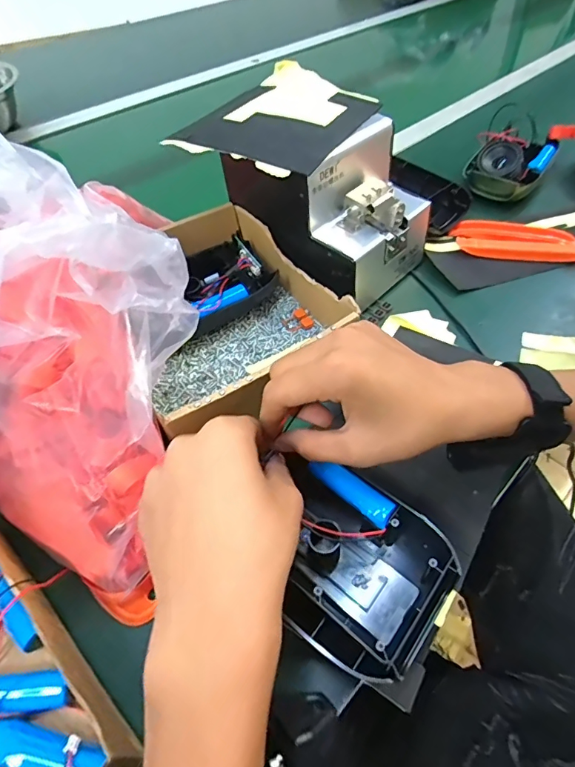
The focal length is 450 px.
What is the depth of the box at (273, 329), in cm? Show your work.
Edges: (229, 204), (229, 414)
Physical size ≈ 19.6 cm
Apparent size = 414 − 204 = 210 px
Distance = focal length × physical size / apparent size = 450 × 19.6 / 210 = 42.0 cm
